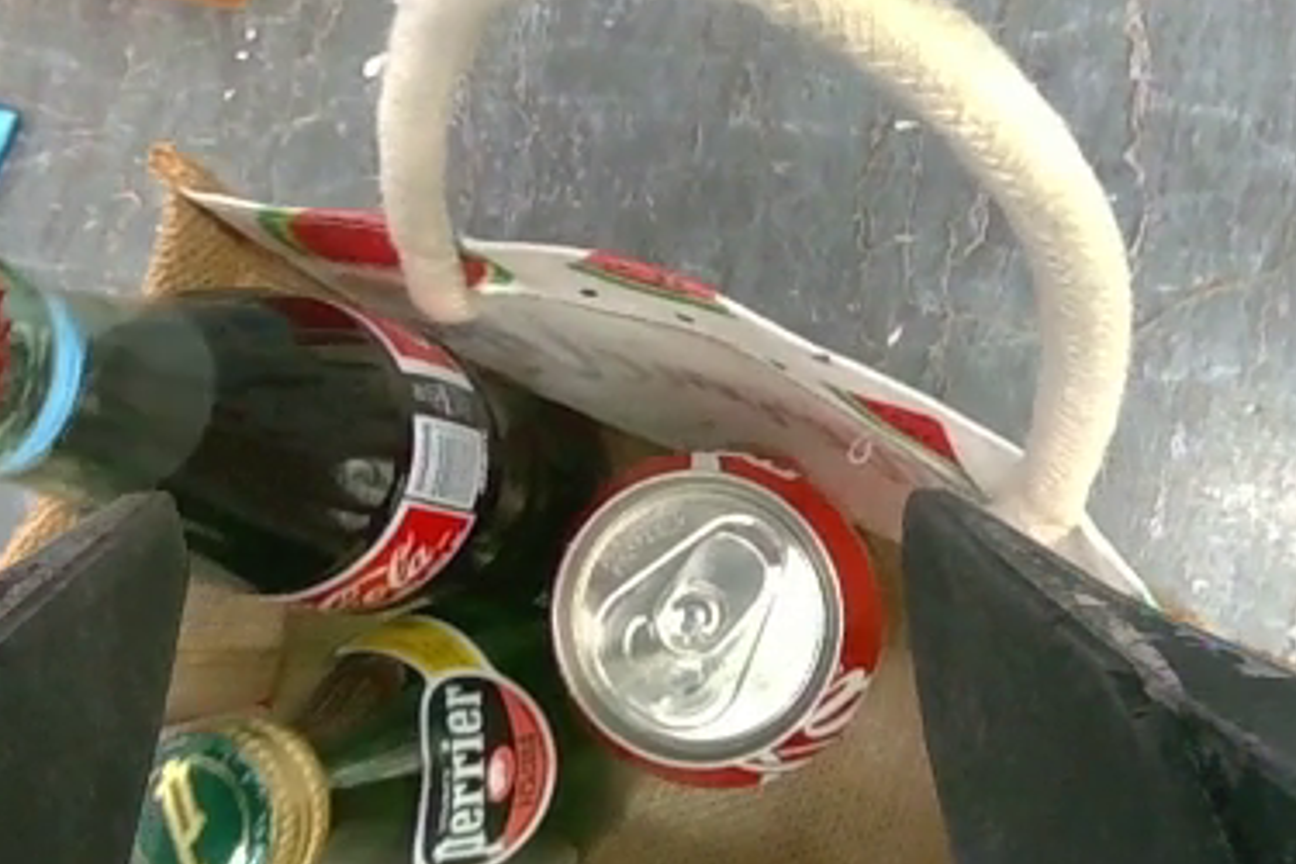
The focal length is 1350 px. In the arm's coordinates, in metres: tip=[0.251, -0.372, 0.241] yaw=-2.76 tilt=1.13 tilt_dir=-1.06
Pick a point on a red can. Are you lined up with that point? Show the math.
Red can: at (706, 616)
Spot straight below the gripper: (696, 576)
Gap right in the image ~ 0.001 m
Gap up in the image ~ -0.007 m
Image right, in the arm's axes = (cos(yaw), sin(yaw)) = (cos(-2.76), sin(-2.76)) = (-0.928, -0.372)
Image up, in the arm's axes = (-sin(yaw), cos(yaw)) = (0.372, -0.928)
Move = gap right * image right + gap up * image up = 0.001 * (-0.928, -0.372) + (-0.007) * (0.372, -0.928) = (-0.004, 0.006) m
New position = tip + move = (0.251, -0.372) + (-0.004, 0.006) = (0.247, -0.366) m
Length of the move = sqrt((-0.004)**2 + 0.006**2) = 0.007 m
Lined up (within 0.02 m)? 0.007 < 0.02, so yes
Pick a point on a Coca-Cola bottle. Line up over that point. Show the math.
Coca-Cola bottle: at (264, 430)
Spot straight below the gripper: (696, 576)
Gap right in the image ~ -0.053 m
Gap up in the image ~ 0.019 m
Image right, in the arm's axes = (cos(yaw), sin(yaw)) = (cos(-2.76), sin(-2.76)) = (-0.928, -0.372)
Image up, in the arm's axes = (-sin(yaw), cos(yaw)) = (0.372, -0.928)
Move = gap right * image right + gap up * image up = -0.053 * (-0.928, -0.372) + 0.019 * (0.372, -0.928) = (0.056, 0.002) m
New position = tip + move = (0.251, -0.372) + (0.056, 0.002) = (0.307, -0.370) m
Length of the move = sqrt(0.056**2 + 0.002**2) = 0.056 m
Lined up before the move (within 0.02 m)? 0.056 >= 0.02, so no
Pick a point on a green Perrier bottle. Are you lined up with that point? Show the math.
Green Perrier bottle: at (368, 779)
Spot straight below the gripper: (696, 576)
Gap right in the image ~ -0.050 m
Gap up in the image ~ -0.034 m
Image right, in the arm's axes = (cos(yaw), sin(yaw)) = (cos(-2.76), sin(-2.76)) = (-0.928, -0.372)
Image up, in the arm's axes = (-sin(yaw), cos(yaw)) = (0.372, -0.928)
Move = gap right * image right + gap up * image up = -0.050 * (-0.928, -0.372) + (-0.034) * (0.372, -0.928) = (0.034, 0.050) m
New position = tip + move = (0.251, -0.372) + (0.034, 0.050) = (0.285, -0.322) m
Length of the move = sqrt(0.034**2 + 0.050**2) = 0.060 m
Lined up (within 0.02 m)? 0.060 >= 0.02, so no
